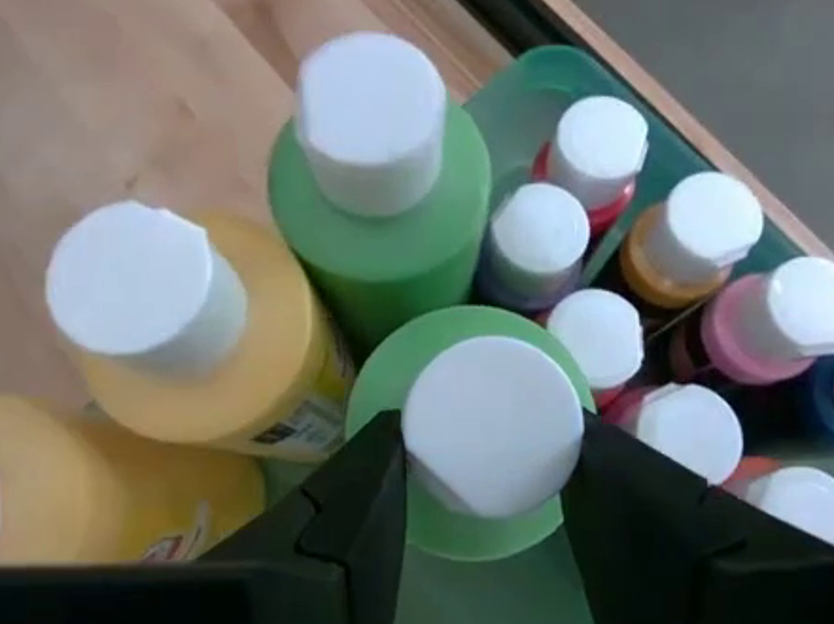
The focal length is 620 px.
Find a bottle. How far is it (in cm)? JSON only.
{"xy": [186, 312], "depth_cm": 9.8}
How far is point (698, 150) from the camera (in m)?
0.27
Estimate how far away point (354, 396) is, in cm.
12.0
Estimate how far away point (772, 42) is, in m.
1.29
